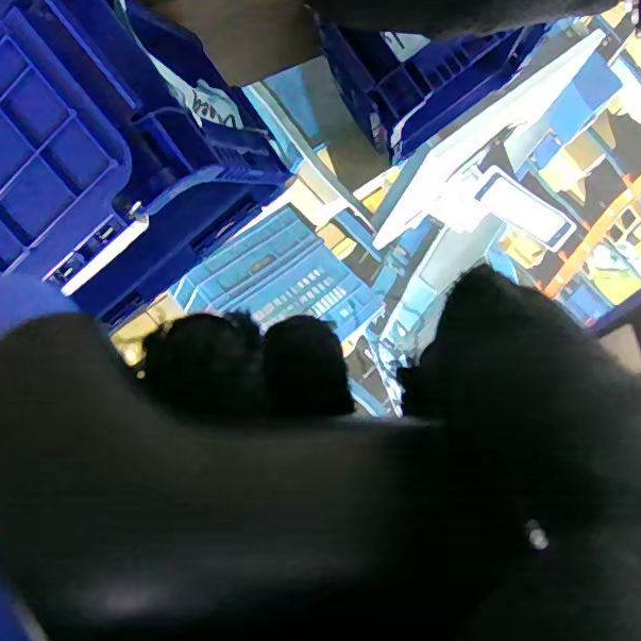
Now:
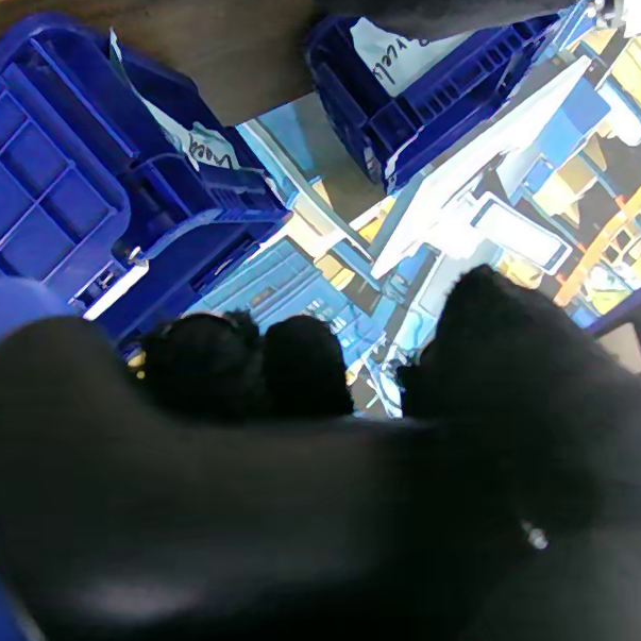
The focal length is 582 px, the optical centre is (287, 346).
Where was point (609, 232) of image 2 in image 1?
[615, 211]
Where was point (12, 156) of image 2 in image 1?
[12, 104]
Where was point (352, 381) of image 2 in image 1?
[349, 352]
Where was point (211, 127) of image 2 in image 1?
[215, 85]
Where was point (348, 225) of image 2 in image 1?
[351, 194]
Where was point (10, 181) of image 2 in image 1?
[10, 129]
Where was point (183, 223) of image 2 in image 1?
[184, 179]
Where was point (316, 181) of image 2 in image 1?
[320, 148]
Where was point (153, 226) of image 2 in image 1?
[154, 182]
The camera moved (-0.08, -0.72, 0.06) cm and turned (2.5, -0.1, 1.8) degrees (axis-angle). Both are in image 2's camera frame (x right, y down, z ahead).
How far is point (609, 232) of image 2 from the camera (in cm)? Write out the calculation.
Same point in image 1: (615, 211)
Lens distortion: small
Corrected for the turn = (615, 211) rotated by (-2.5, 0.1, -1.8) degrees = (609, 227)
Shift in y = 227 - 232 = -5 px, too small to triangulate
Estimated depth ≈ 88.4 cm
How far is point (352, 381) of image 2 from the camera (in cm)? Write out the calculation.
Same point in image 1: (349, 352)
Lens distortion: small
Corrected for the turn = (349, 352) rotated by (-2.5, 0.1, -1.8) degrees = (351, 375)
Shift in y = 375 - 381 = -6 px, too small to triangulate
Estimated depth ≈ 64.1 cm
